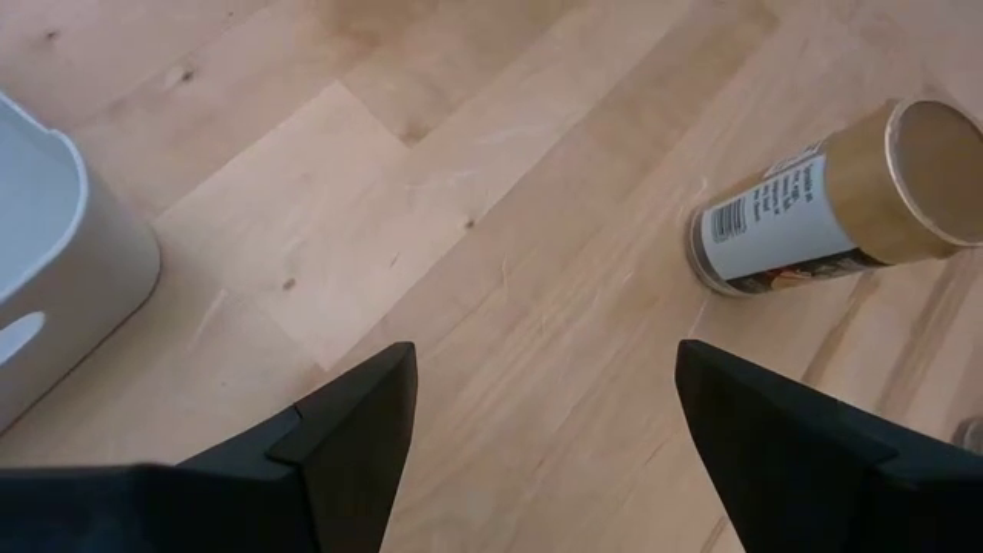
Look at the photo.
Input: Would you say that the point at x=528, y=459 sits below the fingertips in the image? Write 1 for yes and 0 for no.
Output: 1.
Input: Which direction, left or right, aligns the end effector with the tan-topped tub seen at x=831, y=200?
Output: Right.
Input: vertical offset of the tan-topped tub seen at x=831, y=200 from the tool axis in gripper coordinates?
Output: 21 mm up.
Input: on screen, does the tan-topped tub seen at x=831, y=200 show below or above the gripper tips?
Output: Above.
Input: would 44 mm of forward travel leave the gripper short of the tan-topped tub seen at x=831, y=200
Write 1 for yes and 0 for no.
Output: 1
